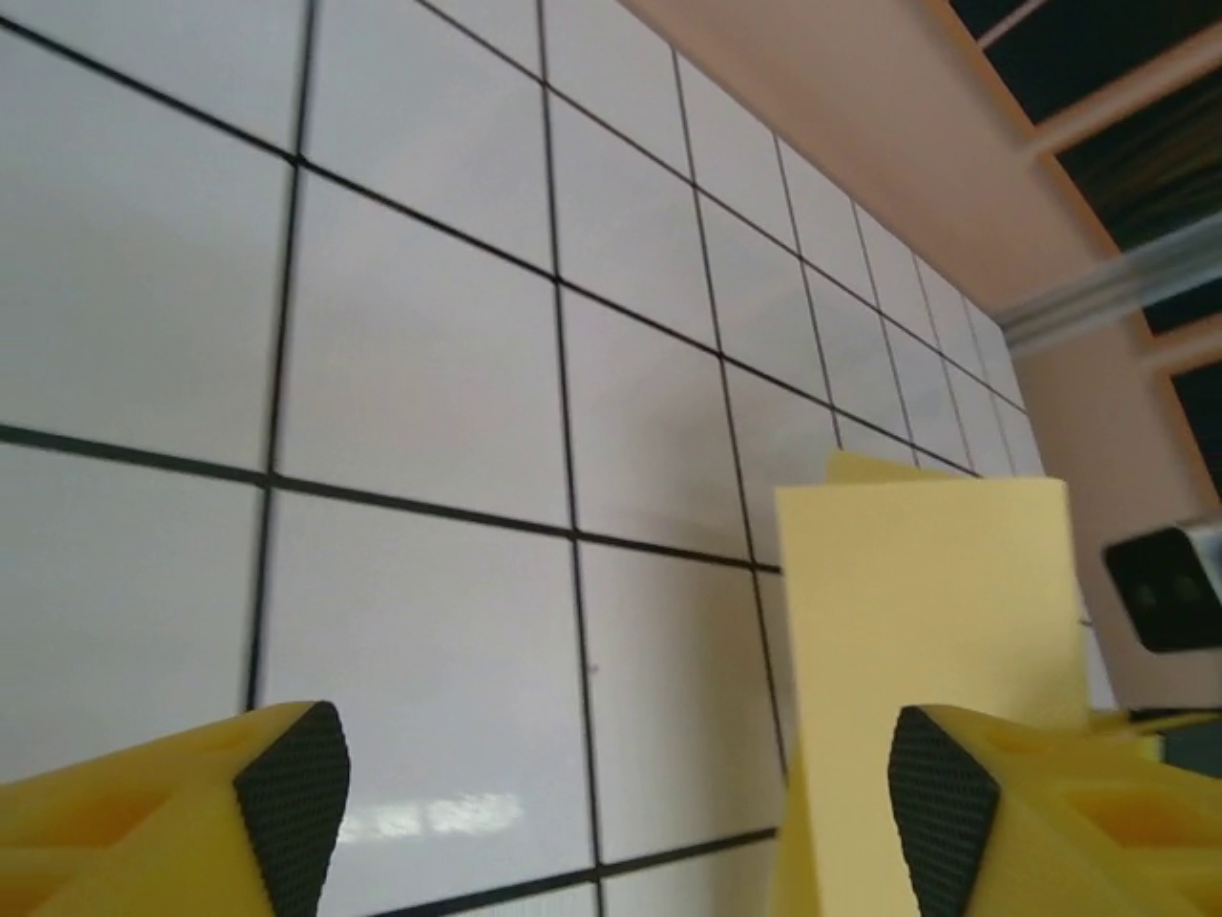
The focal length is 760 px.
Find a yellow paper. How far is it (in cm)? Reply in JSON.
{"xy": [930, 591], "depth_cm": 23.1}
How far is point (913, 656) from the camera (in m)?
0.226
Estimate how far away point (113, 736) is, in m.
0.145
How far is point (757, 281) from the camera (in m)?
0.403
